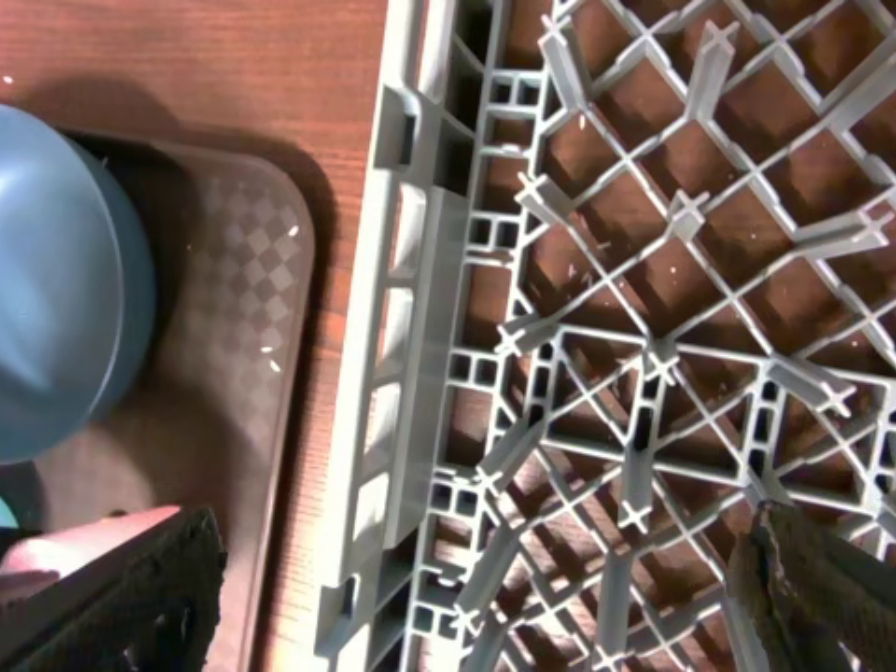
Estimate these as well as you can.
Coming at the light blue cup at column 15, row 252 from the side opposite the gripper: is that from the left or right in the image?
left

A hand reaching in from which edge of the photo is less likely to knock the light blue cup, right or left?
right

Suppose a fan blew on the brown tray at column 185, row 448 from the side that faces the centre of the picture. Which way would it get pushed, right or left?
left

